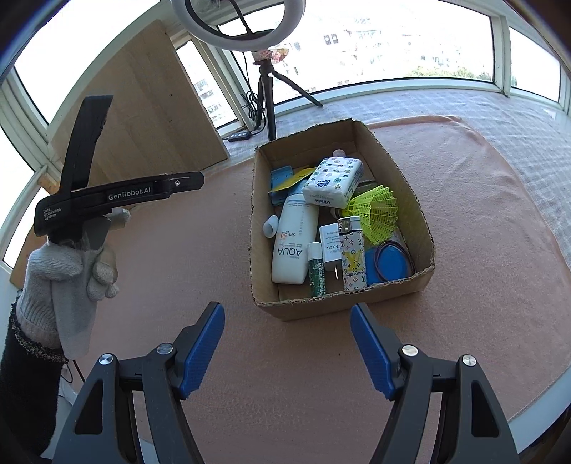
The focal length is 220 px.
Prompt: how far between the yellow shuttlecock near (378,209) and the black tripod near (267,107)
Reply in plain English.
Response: Measured point to point, the yellow shuttlecock near (378,209) and the black tripod near (267,107) are 33.3 cm apart.

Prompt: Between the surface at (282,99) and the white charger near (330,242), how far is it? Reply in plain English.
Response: A straight line from the white charger near (330,242) to the surface at (282,99) would be 49.3 cm long.

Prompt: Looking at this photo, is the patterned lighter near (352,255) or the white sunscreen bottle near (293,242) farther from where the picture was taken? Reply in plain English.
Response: Between the patterned lighter near (352,255) and the white sunscreen bottle near (293,242), the one lying at greater depth is the white sunscreen bottle.

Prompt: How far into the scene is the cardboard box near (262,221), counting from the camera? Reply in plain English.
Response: Seen from the camera, the cardboard box near (262,221) lies at a depth of 26.8 cm.

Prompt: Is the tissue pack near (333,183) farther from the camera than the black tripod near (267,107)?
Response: no

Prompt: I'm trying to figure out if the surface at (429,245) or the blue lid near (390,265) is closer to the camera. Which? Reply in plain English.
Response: Between the surface at (429,245) and the blue lid near (390,265), the one that comes first in depth is the surface at (429,245).

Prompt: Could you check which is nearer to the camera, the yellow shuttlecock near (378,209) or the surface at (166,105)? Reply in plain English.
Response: Looking at the yellow shuttlecock near (378,209) and the surface at (166,105), what sits nearer the lens is the yellow shuttlecock near (378,209).

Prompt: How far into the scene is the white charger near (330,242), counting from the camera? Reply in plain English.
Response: Seen from the camera, the white charger near (330,242) lies at a depth of 23.0 cm.

